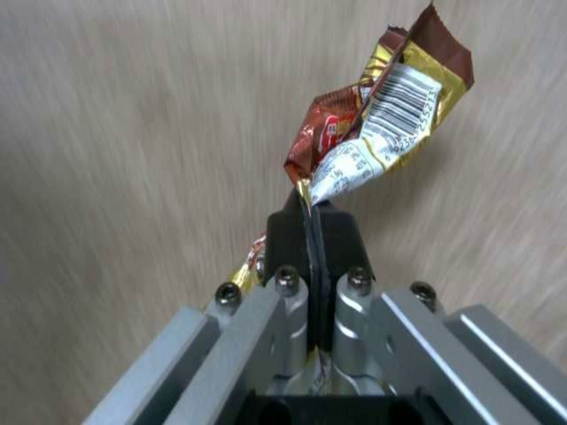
In this image, the depth of the spot at [296, 209] is roughly 12.7 cm.
The distance between the lens and the crumpled wrapper @ [378, 126] is 12.5 cm.
In this photo, of the spot at [293, 294] and the spot at [428, 36], the more distant one is the spot at [428, 36].
